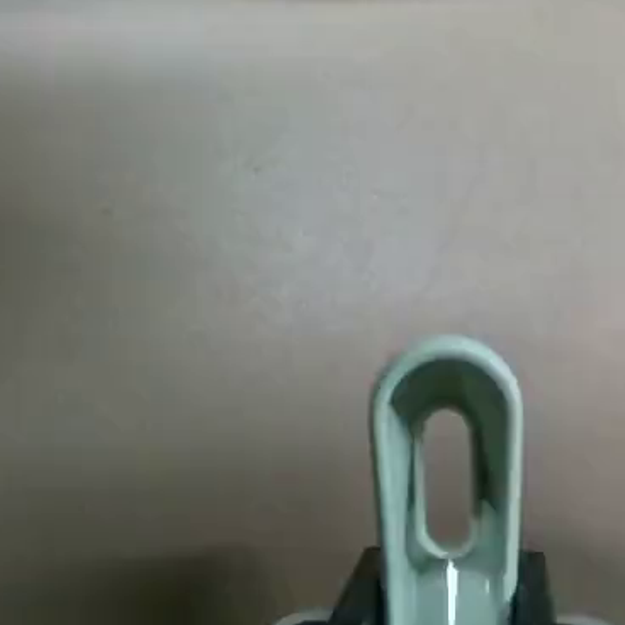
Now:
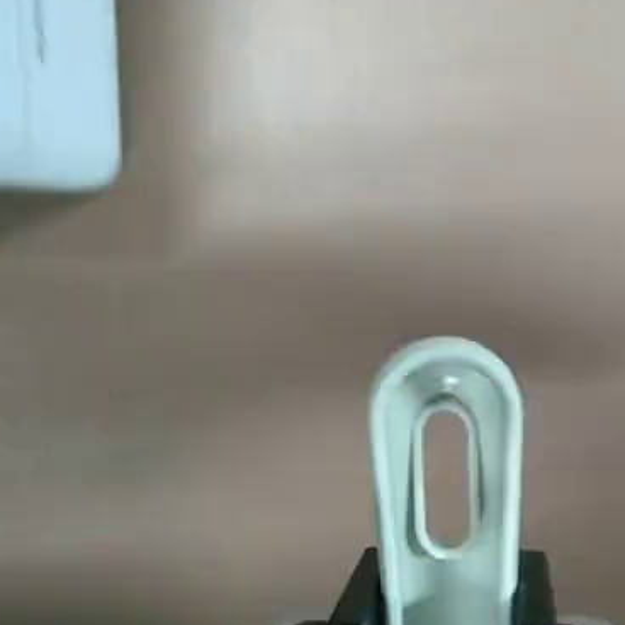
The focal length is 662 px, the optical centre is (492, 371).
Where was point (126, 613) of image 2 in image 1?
[222, 537]
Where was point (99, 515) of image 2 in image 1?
[210, 357]
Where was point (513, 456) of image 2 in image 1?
moved
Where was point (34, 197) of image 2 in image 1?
out of view
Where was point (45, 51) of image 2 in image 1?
out of view
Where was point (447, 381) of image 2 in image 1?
moved
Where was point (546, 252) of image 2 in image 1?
out of view
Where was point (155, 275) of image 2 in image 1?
[350, 25]
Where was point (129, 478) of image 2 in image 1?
[269, 298]
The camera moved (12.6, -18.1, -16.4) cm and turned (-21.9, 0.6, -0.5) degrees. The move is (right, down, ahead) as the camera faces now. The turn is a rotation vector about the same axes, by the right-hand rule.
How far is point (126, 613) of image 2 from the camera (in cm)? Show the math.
Same point in image 1: (222, 537)
Lens distortion: small
Without the rotation = (222, 537) rotated by (21.9, -0.6, 0.5) degrees = (219, 278)
Disparity in y = 278 - 613 = -335 px
Pixels from centre = 278 - 371 = -93 px
Depth = (focal length × move down - pixels from centre × move ahead) / disparity = (662 × (-18.1) - (-93) × (-16.4)) / (-335) = (-11982.2 - 1525.2) / (-335) = -13507.4 / (-335) = 40.3 cm
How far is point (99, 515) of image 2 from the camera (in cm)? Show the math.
Same point in image 1: (210, 357)
Lens distortion: small
Without the rotation = (210, 357) rotated by (21.9, -0.6, 0.5) degrees = (178, 85)
Disparity in y = 85 - 515 = -430 px
Pixels from centre = 85 - 371 = -286 px
Depth = (focal length × move down - pixels from centre × move ahead) / disparity = (662 × (-18.1) - (-286) × (-16.4)) / (-430) = (-11982.2 - 4690.4) / (-430) = -16672.6 / (-430) = 38.8 cm
